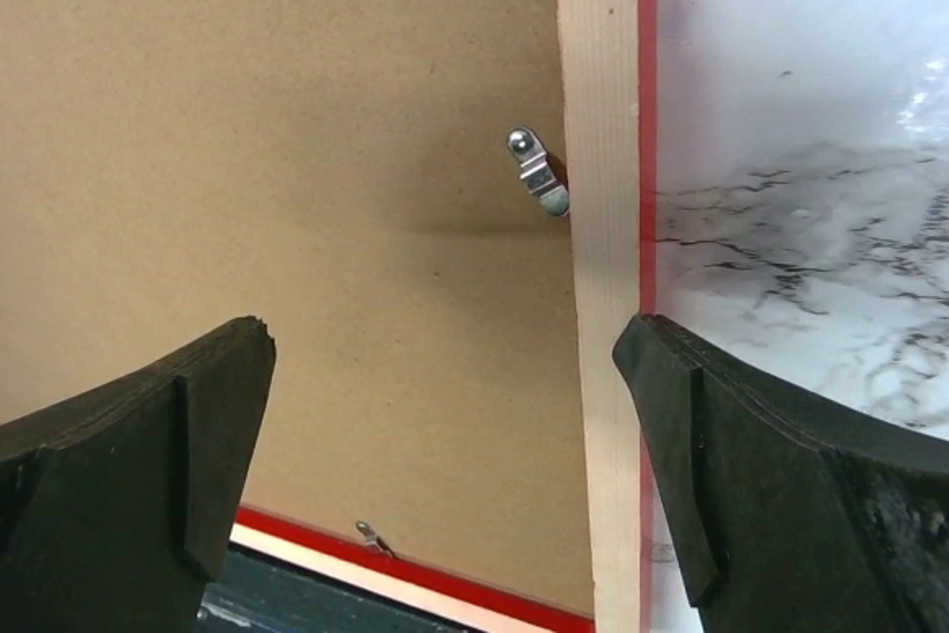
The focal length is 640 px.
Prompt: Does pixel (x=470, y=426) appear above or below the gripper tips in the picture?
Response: below

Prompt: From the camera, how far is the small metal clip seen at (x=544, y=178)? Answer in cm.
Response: 15.3

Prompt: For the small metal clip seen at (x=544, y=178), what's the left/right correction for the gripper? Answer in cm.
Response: right by 2.3

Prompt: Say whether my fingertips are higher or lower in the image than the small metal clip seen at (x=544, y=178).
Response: lower

